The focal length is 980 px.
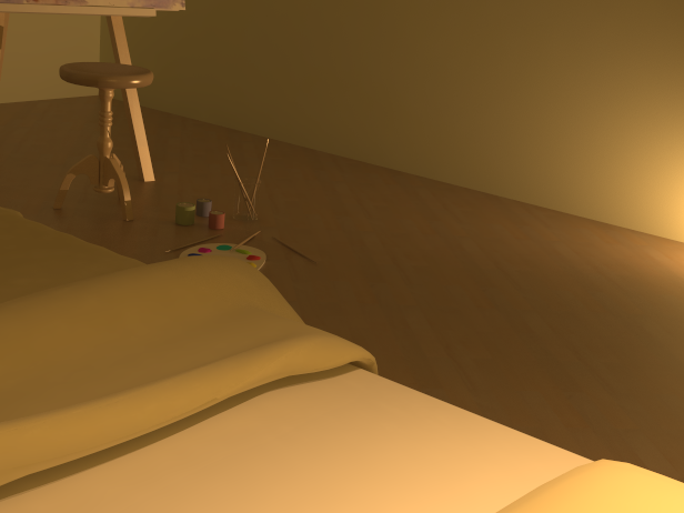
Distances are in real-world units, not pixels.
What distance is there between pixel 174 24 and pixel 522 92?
89.2 inches

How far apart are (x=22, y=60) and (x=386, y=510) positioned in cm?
505

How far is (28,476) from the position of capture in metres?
1.30

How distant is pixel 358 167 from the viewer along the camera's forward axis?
16.3ft

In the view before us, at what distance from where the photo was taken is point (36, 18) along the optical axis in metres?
5.72

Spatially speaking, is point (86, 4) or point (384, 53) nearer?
point (86, 4)

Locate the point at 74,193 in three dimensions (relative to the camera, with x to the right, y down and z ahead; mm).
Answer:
(-1095, -257, 4018)

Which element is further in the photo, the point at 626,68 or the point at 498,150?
the point at 498,150

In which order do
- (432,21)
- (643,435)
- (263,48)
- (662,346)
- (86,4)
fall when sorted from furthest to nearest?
(263,48) → (432,21) → (86,4) → (662,346) → (643,435)

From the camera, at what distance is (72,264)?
1978 millimetres

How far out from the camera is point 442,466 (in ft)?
4.70

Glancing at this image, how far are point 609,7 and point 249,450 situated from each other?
3.33 metres

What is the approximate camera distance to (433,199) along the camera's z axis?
177 inches

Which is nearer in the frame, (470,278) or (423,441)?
(423,441)

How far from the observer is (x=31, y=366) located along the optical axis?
150cm

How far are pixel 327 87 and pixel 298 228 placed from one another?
1520mm

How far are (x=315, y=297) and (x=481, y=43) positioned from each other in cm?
196

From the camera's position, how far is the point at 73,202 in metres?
3.89

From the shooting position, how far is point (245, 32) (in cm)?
542

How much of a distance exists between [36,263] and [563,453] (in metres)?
1.08

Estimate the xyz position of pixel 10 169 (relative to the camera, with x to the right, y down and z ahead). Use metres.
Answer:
(-1.45, -0.38, 4.29)

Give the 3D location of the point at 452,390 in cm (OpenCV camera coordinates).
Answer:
(29, 35, 259)

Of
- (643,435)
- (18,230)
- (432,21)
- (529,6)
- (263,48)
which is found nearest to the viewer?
(18,230)
